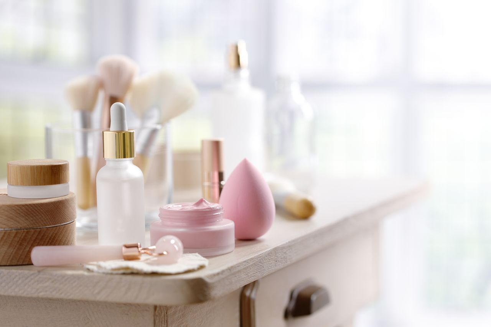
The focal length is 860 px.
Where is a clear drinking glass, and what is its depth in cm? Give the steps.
Location: (89, 165)
Endpoints: (45, 154), (171, 176)
Apparent size = sqrt((171 - 45)^2 + (176 - 154)^2) = 128 px
Physical size: about 10.7 cm
Distance from the camera = focal length * physical size / apparent size = 860 * 10.7 / 128 = 71.9 cm
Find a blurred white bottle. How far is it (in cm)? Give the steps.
Location: (239, 113)
Endpoints: (229, 174), (235, 43)
Apparent size = sqrt((235 - 229)^2 + (174 - 43)^2) = 131 px
Physical size: about 13.6 cm
Distance from the camera = focal length * physical size / apparent size = 860 * 13.6 / 131 = 89.3 cm
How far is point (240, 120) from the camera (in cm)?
89.4
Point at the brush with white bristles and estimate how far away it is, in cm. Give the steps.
Location: (113, 91)
Endpoints: (94, 200), (119, 54)
Apparent size = sqrt((119 - 94)^2 + (200 - 54)^2) = 148 px
Physical size: about 12.6 cm
Distance from the camera = focal length * physical size / apparent size = 860 * 12.6 / 148 = 73.2 cm
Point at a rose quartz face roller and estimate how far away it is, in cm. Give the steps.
Location: (107, 253)
Endpoints: (31, 255), (181, 250)
Apparent size = sqrt((181 - 31)^2 + (255 - 250)^2) = 150 px
Physical size: about 10.1 cm
Distance from the camera = focal length * physical size / apparent size = 860 * 10.1 / 150 = 57.9 cm
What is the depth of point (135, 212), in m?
0.61
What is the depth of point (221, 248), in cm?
60.8
